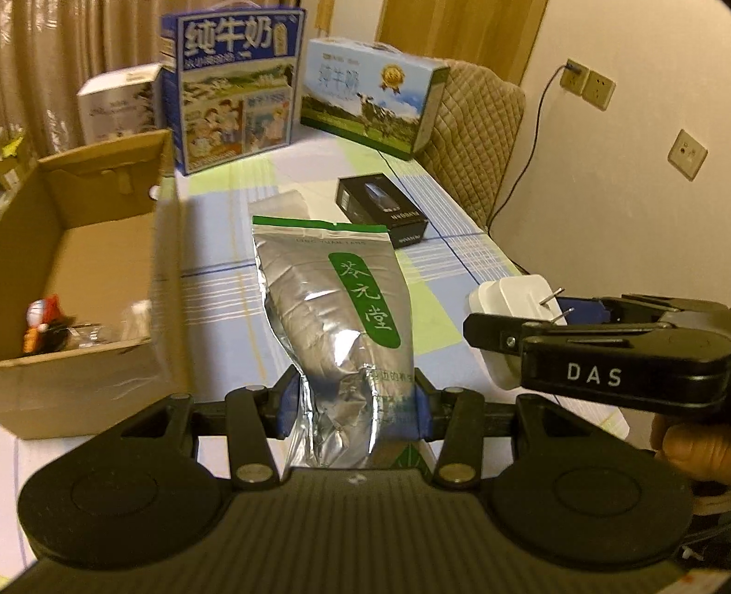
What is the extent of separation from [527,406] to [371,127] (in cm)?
67.3

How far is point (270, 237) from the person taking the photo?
0.164 metres

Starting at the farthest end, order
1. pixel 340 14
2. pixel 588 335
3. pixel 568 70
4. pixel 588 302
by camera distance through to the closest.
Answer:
pixel 340 14 → pixel 568 70 → pixel 588 302 → pixel 588 335

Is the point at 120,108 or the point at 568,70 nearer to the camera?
the point at 120,108

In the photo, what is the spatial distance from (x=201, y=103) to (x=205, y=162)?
0.113m

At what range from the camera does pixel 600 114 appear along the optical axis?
651 millimetres

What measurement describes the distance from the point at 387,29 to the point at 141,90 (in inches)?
21.81

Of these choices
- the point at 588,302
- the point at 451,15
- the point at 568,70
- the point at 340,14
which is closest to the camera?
the point at 588,302

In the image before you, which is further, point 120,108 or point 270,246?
point 120,108

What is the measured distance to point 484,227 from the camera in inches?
44.46

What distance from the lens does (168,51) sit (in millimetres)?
357

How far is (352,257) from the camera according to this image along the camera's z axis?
167mm

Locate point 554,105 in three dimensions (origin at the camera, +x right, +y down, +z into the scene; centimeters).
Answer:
(54.9, -54.7, 77.3)

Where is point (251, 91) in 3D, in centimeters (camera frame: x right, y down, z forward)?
(-18.9, -34.4, 48.2)

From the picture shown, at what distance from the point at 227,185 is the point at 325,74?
325 mm

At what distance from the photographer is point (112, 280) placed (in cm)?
34.5

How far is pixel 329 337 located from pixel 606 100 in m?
0.954

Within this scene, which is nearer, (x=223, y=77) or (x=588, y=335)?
(x=588, y=335)

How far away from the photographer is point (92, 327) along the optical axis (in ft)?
0.975

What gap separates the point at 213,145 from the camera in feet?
1.654

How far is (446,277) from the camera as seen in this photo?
0.456 metres

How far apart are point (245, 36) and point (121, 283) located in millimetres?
405

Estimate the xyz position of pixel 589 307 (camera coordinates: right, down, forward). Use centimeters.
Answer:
(13.9, 0.7, 18.3)
